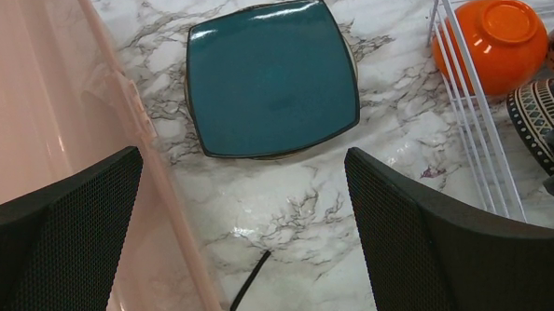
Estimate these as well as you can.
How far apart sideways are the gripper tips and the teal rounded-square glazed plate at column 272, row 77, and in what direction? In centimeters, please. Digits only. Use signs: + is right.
2.3

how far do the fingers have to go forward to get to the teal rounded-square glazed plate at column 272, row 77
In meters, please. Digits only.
0.214

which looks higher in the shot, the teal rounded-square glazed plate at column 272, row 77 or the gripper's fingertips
the teal rounded-square glazed plate at column 272, row 77

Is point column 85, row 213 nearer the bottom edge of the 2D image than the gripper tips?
yes

